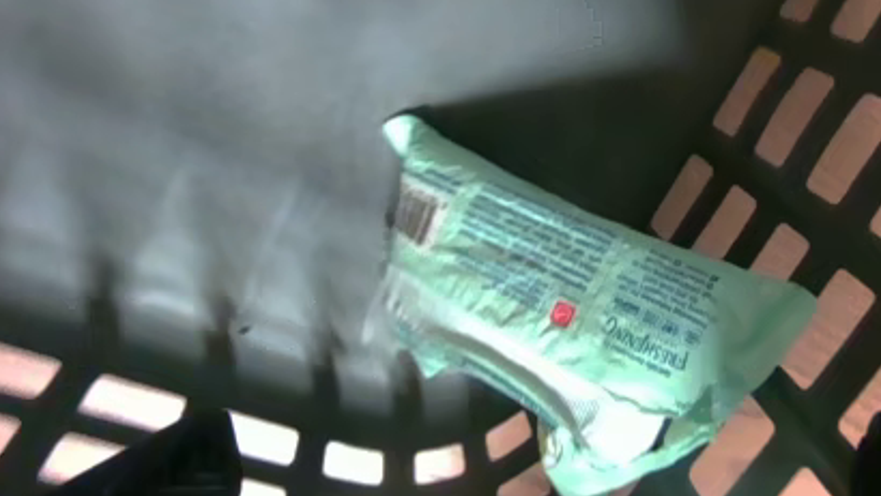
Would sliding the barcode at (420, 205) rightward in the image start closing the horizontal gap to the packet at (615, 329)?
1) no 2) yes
2) yes

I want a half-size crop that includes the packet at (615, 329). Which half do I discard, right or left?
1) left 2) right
1) left

